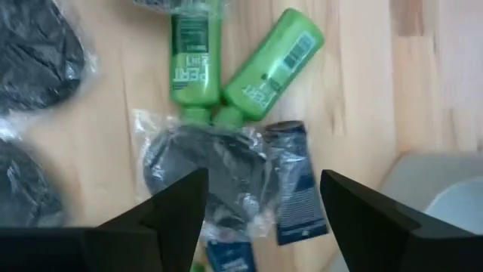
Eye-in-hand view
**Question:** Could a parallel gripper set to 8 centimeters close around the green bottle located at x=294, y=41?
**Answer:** yes

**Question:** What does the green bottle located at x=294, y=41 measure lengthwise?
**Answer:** 9.5 centimeters

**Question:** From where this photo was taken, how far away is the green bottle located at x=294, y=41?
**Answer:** 17.2 centimeters

